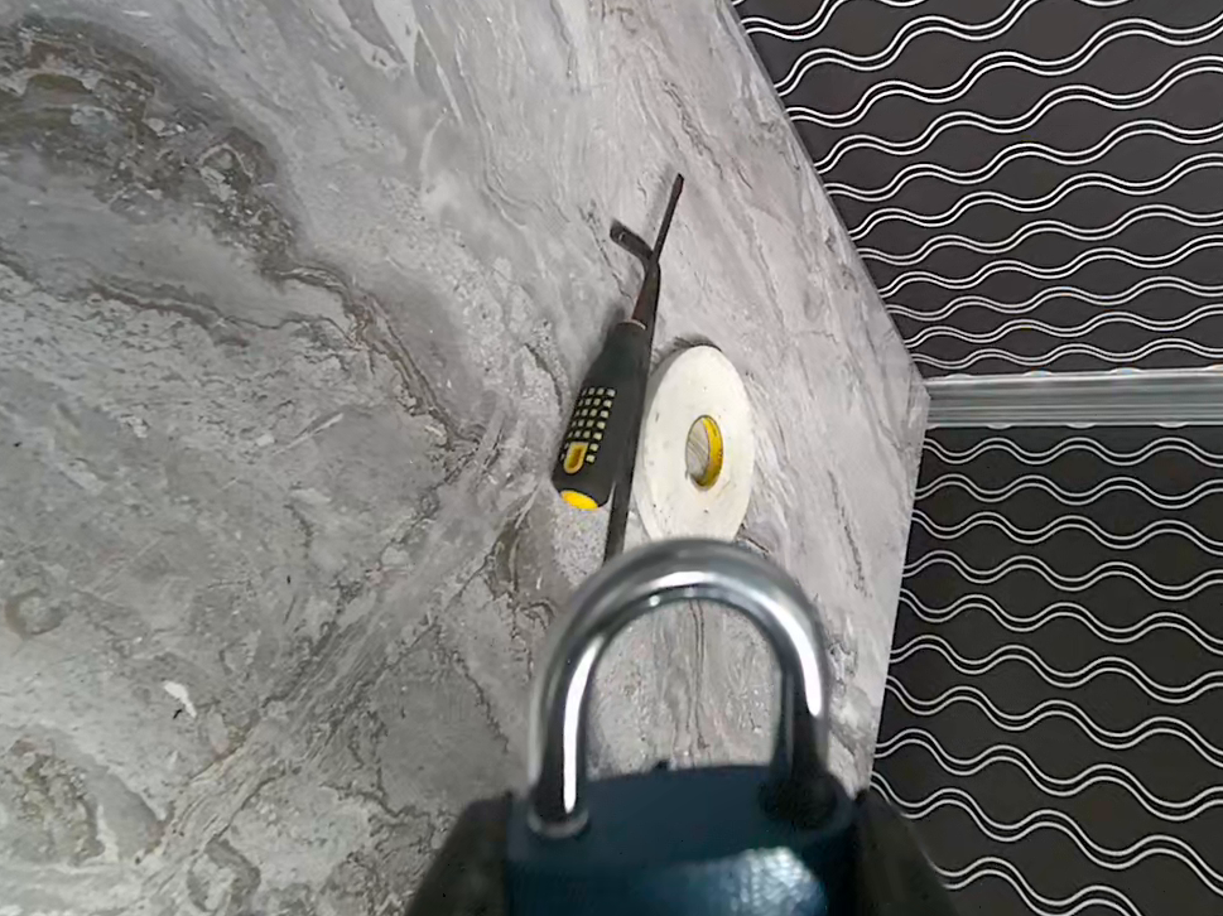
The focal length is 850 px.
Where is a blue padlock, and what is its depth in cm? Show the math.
Location: (678, 877)
Edges: (508, 852), (853, 852)
Size in the image = 853 − 508 = 345 px
Actual size ≈ 3.4 cm
Depth = focal length × actual size ÷ size in the image = 850 × 3.4 ÷ 345 = 8.4 cm
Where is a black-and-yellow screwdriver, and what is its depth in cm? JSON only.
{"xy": [602, 425], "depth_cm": 40.9}
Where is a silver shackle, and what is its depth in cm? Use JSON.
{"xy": [687, 568], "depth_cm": 8.8}
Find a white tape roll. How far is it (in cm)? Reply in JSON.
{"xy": [696, 462], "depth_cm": 50.6}
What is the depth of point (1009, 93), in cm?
61.8
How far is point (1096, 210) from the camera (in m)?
0.68
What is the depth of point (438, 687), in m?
0.35
